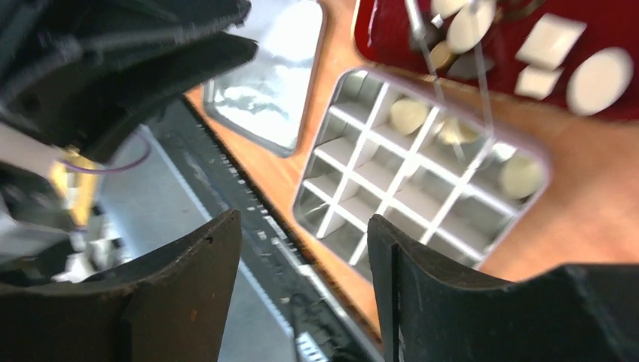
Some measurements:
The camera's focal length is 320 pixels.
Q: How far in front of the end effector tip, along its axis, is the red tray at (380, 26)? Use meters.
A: 0.225 metres
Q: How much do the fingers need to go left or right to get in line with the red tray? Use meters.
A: right: 0.066 metres
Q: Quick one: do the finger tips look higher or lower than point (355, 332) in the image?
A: higher
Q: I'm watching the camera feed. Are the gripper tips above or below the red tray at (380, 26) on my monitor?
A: below
